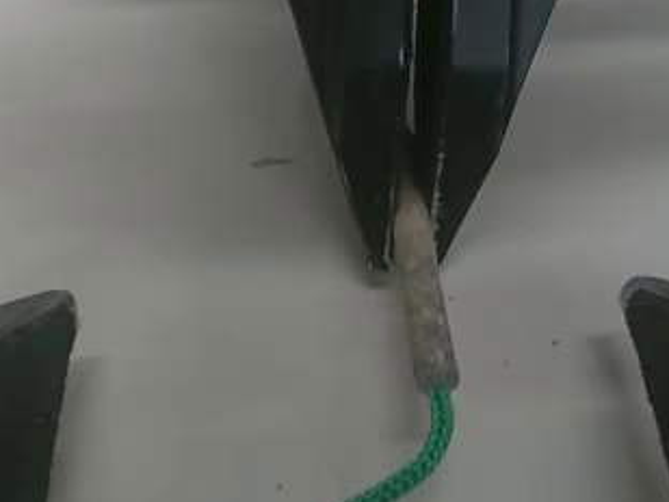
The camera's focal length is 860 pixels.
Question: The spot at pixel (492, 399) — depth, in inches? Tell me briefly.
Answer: From where the picture was taken, the spot at pixel (492, 399) is about 4.3 in away.

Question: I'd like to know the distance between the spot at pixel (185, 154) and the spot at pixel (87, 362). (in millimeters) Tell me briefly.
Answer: From the spot at pixel (185, 154) to the spot at pixel (87, 362) it is 37 mm.

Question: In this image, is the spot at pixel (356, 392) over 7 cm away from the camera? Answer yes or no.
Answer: Yes

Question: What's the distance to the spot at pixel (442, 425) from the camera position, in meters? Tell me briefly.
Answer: In this image, the depth of the spot at pixel (442, 425) is roughly 0.106 m.

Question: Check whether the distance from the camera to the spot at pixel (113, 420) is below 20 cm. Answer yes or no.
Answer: Yes

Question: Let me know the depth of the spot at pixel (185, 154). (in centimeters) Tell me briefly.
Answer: The distance between the lens and the spot at pixel (185, 154) is 13.3 cm.

